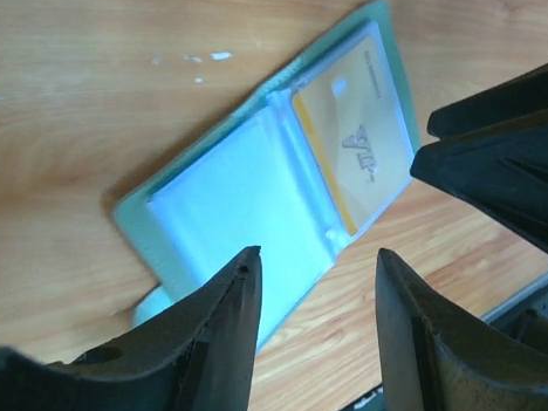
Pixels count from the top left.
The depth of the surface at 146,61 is 6.9 in.
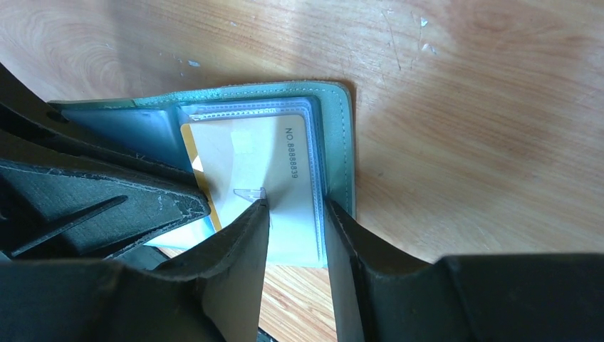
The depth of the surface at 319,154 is 5.2 in.
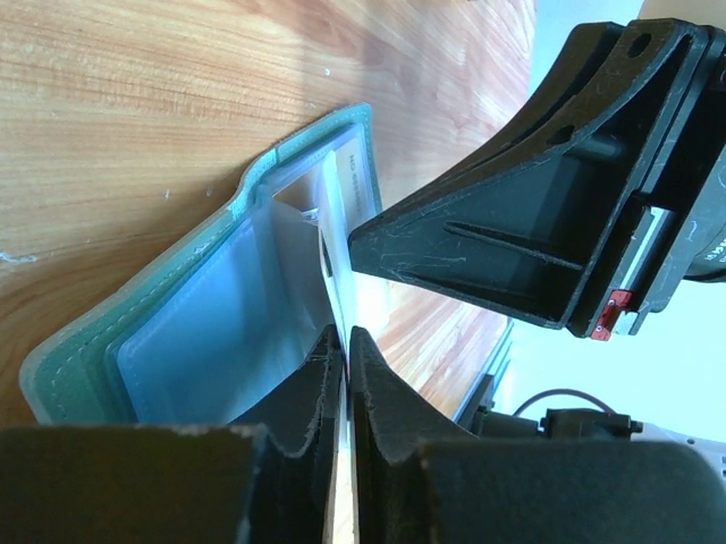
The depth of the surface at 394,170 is 9.8 in.
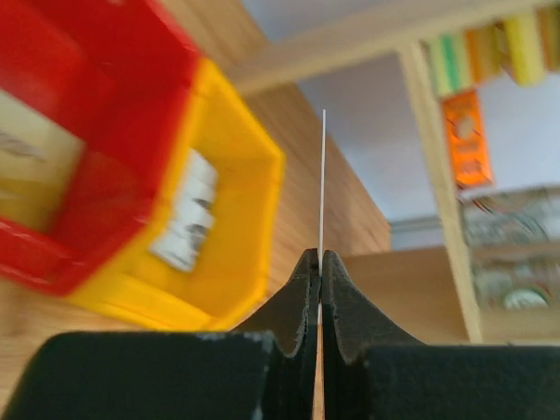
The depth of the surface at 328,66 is 13.5 in.
